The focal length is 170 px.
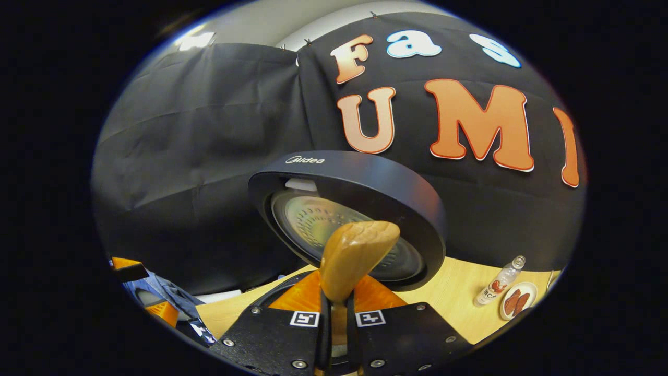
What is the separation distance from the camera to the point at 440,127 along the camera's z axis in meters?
0.427

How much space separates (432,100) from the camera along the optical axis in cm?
40.3

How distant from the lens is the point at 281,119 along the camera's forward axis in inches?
33.00

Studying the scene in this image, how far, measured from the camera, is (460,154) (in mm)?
407

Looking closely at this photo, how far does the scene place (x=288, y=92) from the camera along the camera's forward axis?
2.699ft

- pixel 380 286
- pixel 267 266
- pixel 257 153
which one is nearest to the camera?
pixel 380 286

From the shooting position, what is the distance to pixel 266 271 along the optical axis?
1.003 metres

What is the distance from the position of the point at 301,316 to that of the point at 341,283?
0.107ft

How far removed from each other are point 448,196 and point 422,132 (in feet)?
0.843

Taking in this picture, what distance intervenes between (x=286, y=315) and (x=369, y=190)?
88mm

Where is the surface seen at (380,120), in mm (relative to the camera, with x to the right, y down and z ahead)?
(175, -310, 577)

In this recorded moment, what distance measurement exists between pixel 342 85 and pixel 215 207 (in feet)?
3.050

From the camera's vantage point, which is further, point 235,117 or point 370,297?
point 235,117

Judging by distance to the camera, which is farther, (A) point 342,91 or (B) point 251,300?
(A) point 342,91

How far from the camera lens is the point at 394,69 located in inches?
17.25

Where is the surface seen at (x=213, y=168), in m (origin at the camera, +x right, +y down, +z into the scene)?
(-0.630, -0.132, 0.693)

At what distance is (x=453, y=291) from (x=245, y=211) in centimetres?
103.8

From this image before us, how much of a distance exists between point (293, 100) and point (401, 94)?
0.639 meters

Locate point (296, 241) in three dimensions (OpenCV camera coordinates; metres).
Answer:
(-0.063, 0.091, 0.254)

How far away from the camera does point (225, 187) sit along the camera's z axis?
742 mm

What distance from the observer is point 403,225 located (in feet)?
0.303

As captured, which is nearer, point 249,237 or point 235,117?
point 235,117

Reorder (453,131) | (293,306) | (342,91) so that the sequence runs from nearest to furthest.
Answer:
1. (293,306)
2. (453,131)
3. (342,91)
